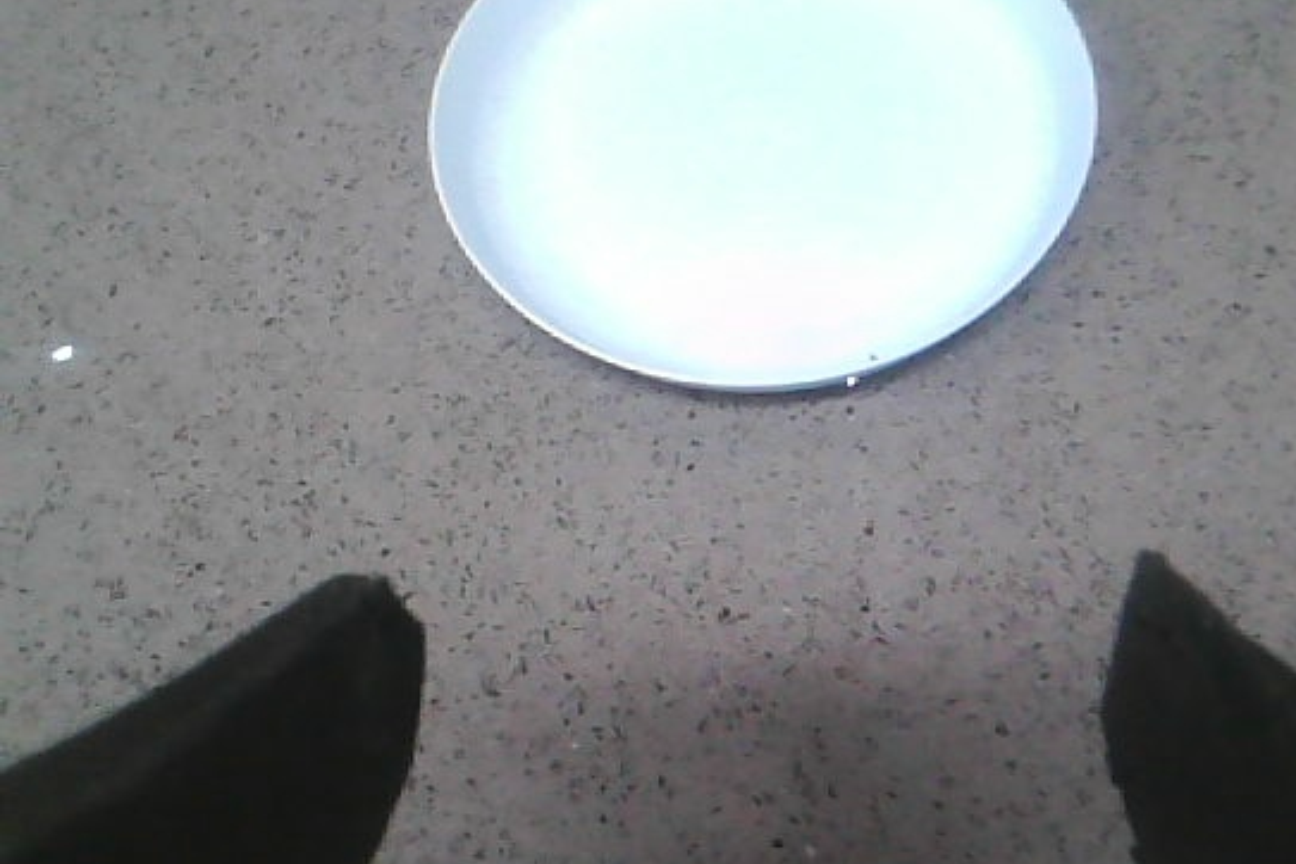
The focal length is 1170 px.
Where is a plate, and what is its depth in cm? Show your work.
Pixel: (760, 127)
Opposite edges: (430, 134), (1094, 134)
Size in the image = 1094 - 430 = 664 px
Actual size ~ 18.1 cm
Depth = focal length * actual size / size in the image = 1170 * 18.1 / 664 = 31.9 cm
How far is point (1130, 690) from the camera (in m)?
0.104
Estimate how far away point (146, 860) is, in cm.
7.3
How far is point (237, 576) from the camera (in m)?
0.290
